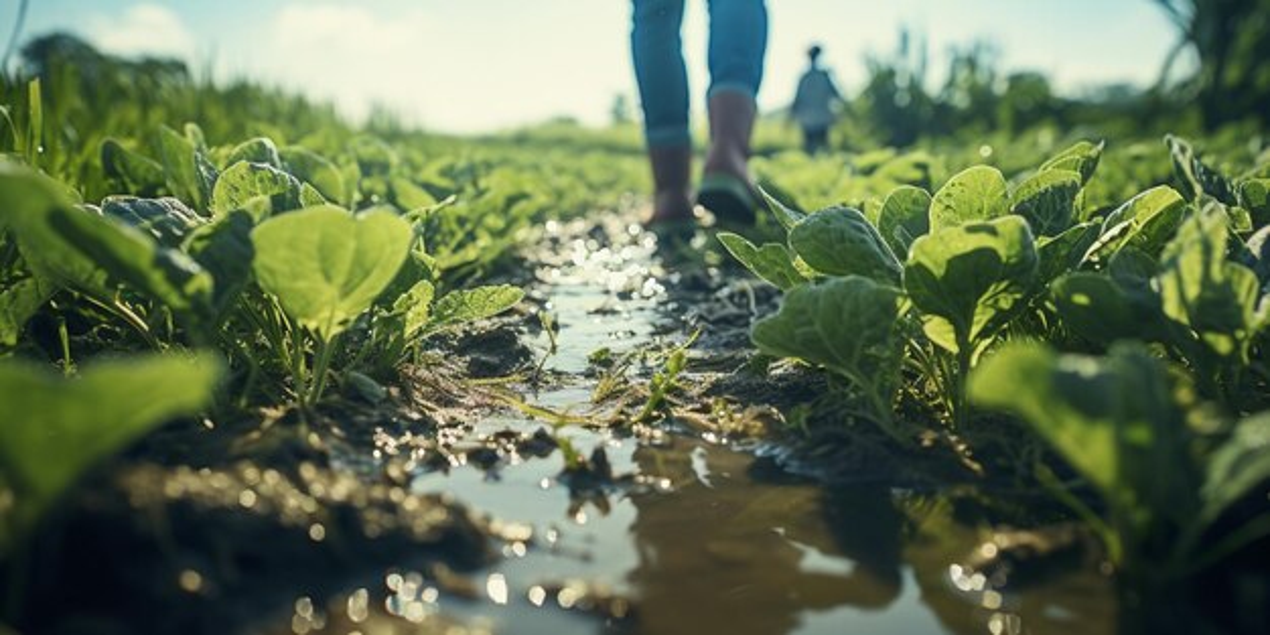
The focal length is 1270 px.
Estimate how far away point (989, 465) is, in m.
0.95
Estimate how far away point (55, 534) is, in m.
0.69
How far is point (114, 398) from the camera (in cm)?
63.1
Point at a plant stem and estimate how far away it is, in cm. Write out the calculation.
Pixel: (960, 384)
Opposite edges: (958, 429), (964, 341)
Size in the image = sqrt((964 - 958)^2 + (429 - 341)^2) = 88 px
Actual size: about 6.9 cm
Distance = focal length * actual size / size in the image = 1270 * 6.9 / 88 = 99.6 cm
